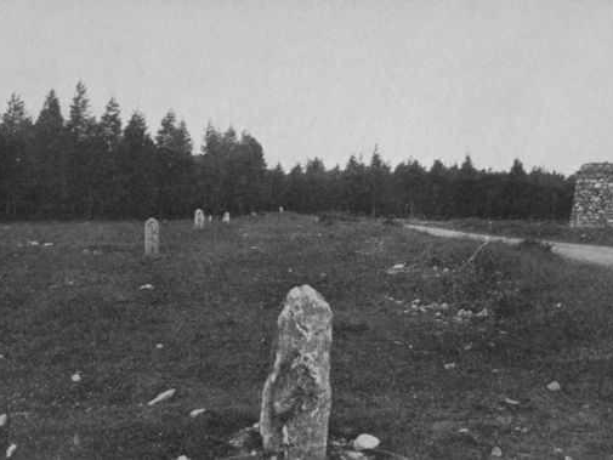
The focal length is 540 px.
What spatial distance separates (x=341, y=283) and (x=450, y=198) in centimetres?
5318

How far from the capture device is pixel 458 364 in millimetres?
10672

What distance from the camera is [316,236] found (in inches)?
1130

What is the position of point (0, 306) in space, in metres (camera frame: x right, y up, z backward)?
(-8.64, -2.16, -15.17)

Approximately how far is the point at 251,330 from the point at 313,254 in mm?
9290

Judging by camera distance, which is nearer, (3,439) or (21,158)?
(3,439)

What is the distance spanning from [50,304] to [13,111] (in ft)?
190

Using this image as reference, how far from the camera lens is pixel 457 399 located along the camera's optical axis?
29.4 ft

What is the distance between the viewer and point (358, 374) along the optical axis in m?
10.3

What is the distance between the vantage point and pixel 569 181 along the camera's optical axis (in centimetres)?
6670

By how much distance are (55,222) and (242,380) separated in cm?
3963

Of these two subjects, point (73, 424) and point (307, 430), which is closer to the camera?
point (307, 430)

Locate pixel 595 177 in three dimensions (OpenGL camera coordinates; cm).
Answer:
(1348, 243, -2528)

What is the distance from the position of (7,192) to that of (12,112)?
20035mm

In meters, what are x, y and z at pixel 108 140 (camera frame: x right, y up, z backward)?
(-21.10, 9.58, -57.37)

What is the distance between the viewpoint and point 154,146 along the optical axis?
5853cm

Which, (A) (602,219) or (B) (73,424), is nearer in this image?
(B) (73,424)

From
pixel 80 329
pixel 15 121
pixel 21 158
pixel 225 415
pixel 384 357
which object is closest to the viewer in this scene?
pixel 225 415

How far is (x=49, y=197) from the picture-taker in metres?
52.5

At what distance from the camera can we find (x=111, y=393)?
32.1 feet

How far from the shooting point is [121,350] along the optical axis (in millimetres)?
12077

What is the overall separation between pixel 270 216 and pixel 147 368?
40933mm

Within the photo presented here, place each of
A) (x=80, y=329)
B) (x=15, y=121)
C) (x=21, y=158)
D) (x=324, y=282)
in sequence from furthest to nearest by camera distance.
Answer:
(x=15, y=121) → (x=21, y=158) → (x=324, y=282) → (x=80, y=329)
